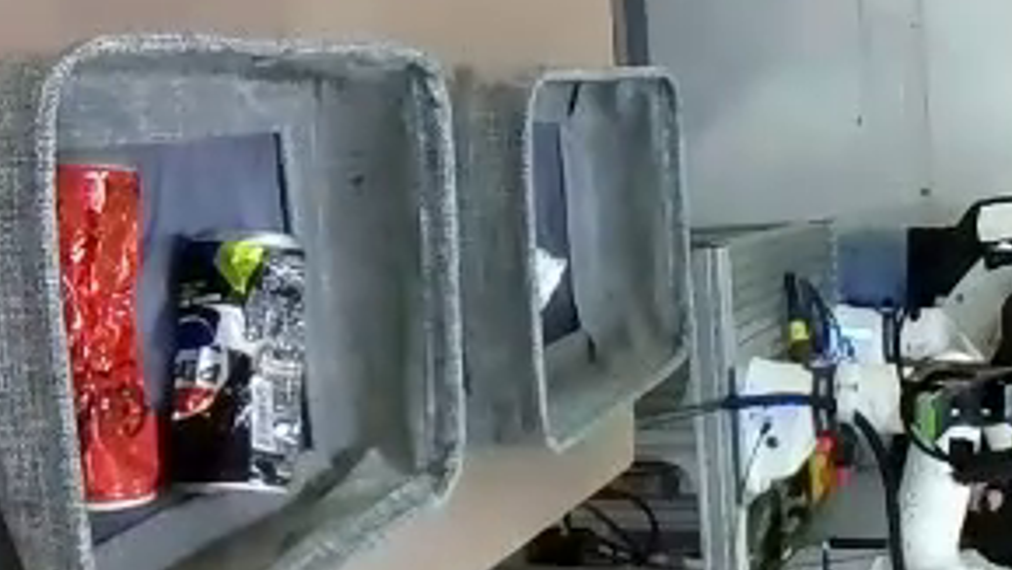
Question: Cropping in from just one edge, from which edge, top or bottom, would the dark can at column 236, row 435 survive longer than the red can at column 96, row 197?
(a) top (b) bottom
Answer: a

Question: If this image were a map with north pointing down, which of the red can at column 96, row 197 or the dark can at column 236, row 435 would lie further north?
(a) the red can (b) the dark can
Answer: b

